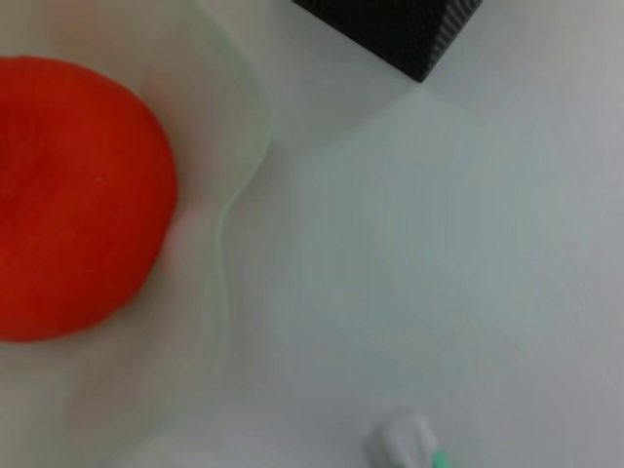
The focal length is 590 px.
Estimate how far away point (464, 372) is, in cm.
20.0
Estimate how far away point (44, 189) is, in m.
0.162
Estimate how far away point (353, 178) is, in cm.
21.6
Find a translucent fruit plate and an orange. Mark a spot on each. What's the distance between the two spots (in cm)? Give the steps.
Translucent fruit plate: pixel (198, 224), depth: about 16.1 cm
Orange: pixel (68, 195), depth: about 16.4 cm
Difference across the image: about 3.7 cm
Depth difference = 16.4 - 16.1 = 0.3 cm
Total distance = sqrt(difference across the image^2 + depth difference^2) = sqrt(3.7^2 + 0.3^2) = 3.7 cm
